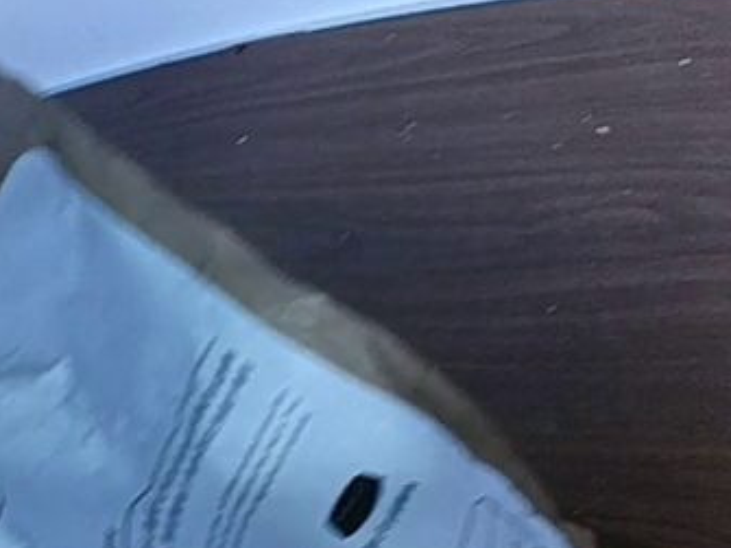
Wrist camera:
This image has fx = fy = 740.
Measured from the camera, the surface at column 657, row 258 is 39.0 centimeters away.
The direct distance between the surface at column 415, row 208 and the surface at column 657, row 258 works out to 15.7 centimeters.
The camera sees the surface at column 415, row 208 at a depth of 47.3 centimeters.
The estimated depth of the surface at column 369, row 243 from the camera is 46.9 centimeters.
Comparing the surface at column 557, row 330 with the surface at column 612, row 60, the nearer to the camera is the surface at column 557, row 330.
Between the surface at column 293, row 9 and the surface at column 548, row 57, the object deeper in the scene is the surface at column 293, row 9.
